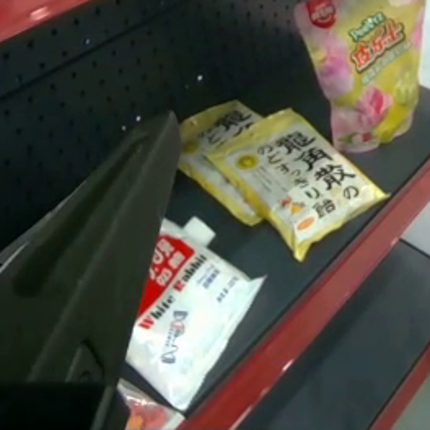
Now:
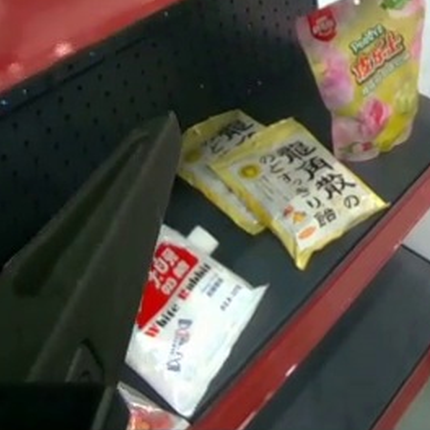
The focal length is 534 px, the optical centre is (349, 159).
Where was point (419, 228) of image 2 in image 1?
[419, 222]
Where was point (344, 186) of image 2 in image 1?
[343, 177]
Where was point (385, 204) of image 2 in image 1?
[385, 195]
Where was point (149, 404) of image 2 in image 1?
[143, 398]
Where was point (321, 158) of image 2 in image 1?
[320, 149]
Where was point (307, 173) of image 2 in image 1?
[305, 164]
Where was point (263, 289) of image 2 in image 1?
[260, 280]
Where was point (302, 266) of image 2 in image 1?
[300, 258]
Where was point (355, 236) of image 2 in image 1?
[355, 228]
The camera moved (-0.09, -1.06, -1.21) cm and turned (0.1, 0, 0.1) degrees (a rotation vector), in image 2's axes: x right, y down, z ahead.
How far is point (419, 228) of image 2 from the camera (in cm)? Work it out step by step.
In image 1: (419, 222)
Lens distortion: small
Without the rotation = (419, 222) rotated by (-0.1, 0, -0.1) degrees = (419, 223)
Shift in y = 223 - 228 = -5 px, too small to triangulate
Estimated depth ≈ 120.6 cm
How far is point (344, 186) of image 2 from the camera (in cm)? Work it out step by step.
In image 1: (343, 177)
Lens distortion: small
Without the rotation = (343, 177) rotated by (-0.1, 0, -0.1) degrees = (343, 178)
Shift in y = 178 - 186 = -8 px, too small to triangulate
Estimated depth ≈ 63.4 cm
